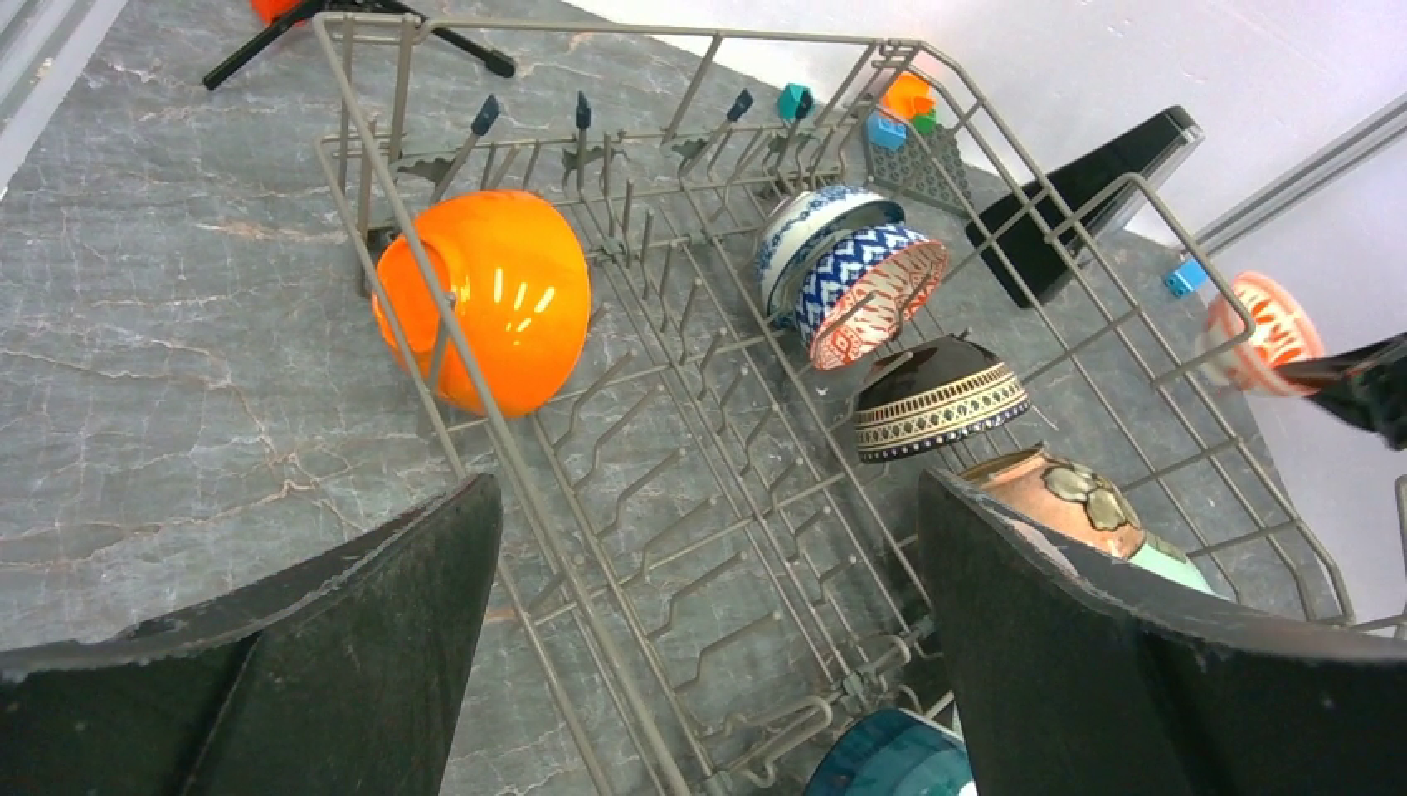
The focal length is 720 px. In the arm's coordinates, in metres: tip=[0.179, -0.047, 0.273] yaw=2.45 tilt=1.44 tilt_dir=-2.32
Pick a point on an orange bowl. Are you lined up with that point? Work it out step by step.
Orange bowl: at (495, 236)
Spot straight below the gripper: (483, 688)
Offset right in the image ≈ -0.044 m
Offset up in the image ≈ 0.174 m
Image right, in the arm's axes = (cos(yaw), sin(yaw)) = (cos(2.45), sin(2.45)) = (-0.770, 0.638)
Image up, in the arm's axes = (-sin(yaw), cos(yaw)) = (-0.638, -0.770)
Move = offset right * image right + offset up * image up = -0.044 * (-0.770, 0.638) + 0.174 * (-0.638, -0.770) = (-0.077, -0.162) m
New position = tip + move = (0.179, -0.047) + (-0.077, -0.162) = (0.102, -0.209) m
Length of the move = sqrt((-0.077)^2 + (-0.162)^2) = 0.179 m
Lined up (within 0.02 m)? 0.179 >= 0.02, so no
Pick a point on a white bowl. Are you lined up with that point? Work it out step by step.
White bowl: at (833, 208)
Spot straight below the gripper: (483, 688)
Offset right in the image ≈ 0.152 m
Offset up in the image ≈ 0.278 m
Image right, in the arm's axes = (cos(yaw), sin(yaw)) = (cos(2.45), sin(2.45)) = (-0.770, 0.638)
Image up, in the arm's axes = (-sin(yaw), cos(yaw)) = (-0.638, -0.770)
Move = offset right * image right + offset up * image up = 0.152 * (-0.770, 0.638) + 0.278 * (-0.638, -0.770) = (-0.294, -0.117) m
New position = tip + move = (0.179, -0.047) + (-0.294, -0.117) = (-0.115, -0.164) m
Length of the move = sqrt((-0.294)^2 + (-0.117)^2) = 0.316 m
Lined up (within 0.02 m)? 0.316 >= 0.02, so no
